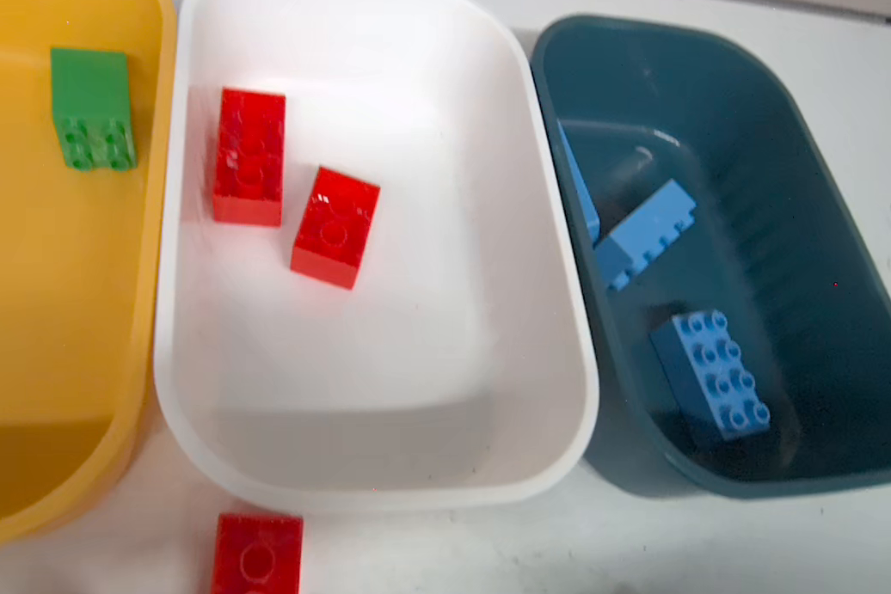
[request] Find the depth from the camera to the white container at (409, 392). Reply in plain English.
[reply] The white container at (409, 392) appears at a camera distance of 27.5 centimetres.
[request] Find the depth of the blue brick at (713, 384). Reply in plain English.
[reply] The blue brick at (713, 384) appears at a camera distance of 29.1 centimetres.
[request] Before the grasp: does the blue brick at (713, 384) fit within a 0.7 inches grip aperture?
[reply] No.
